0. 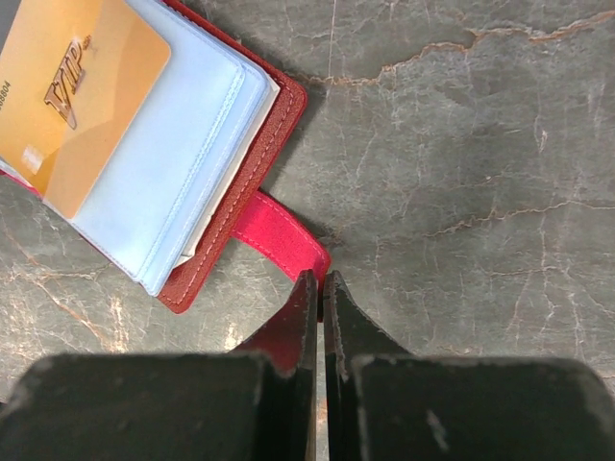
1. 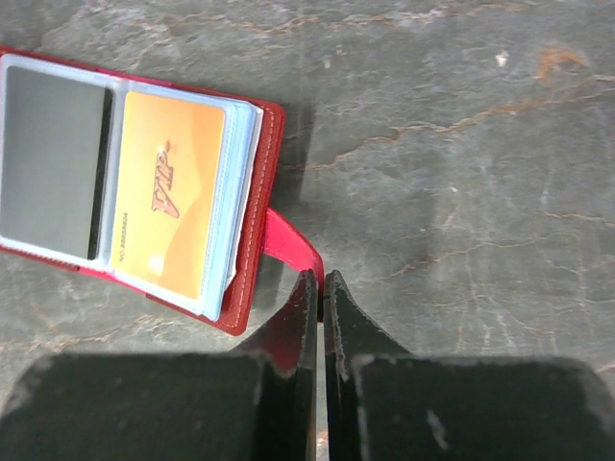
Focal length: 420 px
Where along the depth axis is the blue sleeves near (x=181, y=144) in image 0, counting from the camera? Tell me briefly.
Along the camera's viewing axis, the blue sleeves near (x=181, y=144) in image 0 is 143 millimetres out.
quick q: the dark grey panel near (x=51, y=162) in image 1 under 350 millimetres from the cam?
Yes
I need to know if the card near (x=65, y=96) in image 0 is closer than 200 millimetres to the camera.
Yes
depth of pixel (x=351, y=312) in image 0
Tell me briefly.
The camera is separated from pixel (x=351, y=312) in image 0 by 102 millimetres.
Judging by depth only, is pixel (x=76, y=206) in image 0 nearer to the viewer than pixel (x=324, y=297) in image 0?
No
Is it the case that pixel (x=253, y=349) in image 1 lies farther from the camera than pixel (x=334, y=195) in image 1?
No
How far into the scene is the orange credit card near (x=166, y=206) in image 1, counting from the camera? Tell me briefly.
The orange credit card near (x=166, y=206) in image 1 lies at roughly 188 millimetres from the camera.
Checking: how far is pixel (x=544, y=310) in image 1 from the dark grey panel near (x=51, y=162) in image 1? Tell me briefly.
Straight-line distance, pixel (x=544, y=310) in image 1 to the dark grey panel near (x=51, y=162) in image 1: 242 millimetres.
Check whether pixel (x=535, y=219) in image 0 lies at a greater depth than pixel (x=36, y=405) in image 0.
Yes
